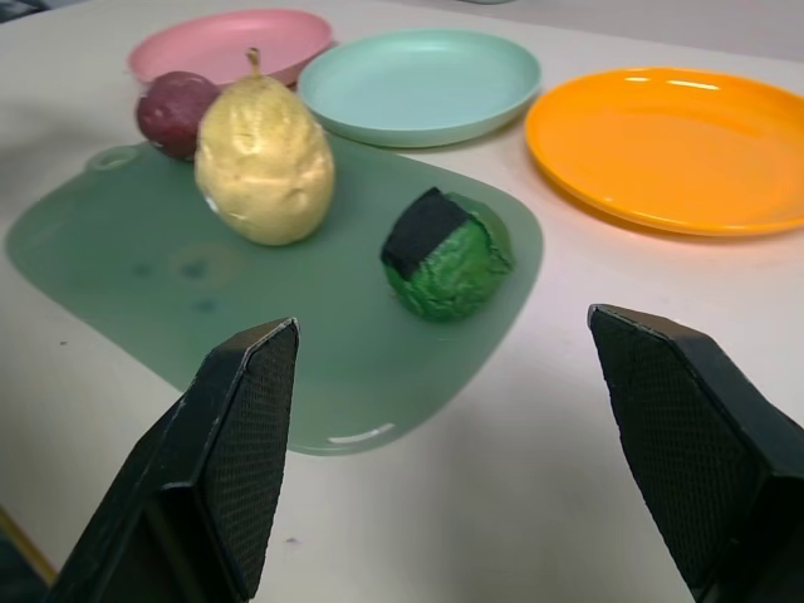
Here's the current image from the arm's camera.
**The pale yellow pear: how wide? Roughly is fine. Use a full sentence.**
To grasp the pale yellow pear, the gripper must open about 8 cm.

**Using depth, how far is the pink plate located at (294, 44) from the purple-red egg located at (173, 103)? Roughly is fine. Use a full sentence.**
As the crow flies, the pink plate located at (294, 44) to the purple-red egg located at (173, 103) is 23 cm.

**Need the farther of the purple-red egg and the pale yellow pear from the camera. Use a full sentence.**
Between the pale yellow pear and the purple-red egg, the one that lies farther from the camera is the purple-red egg.

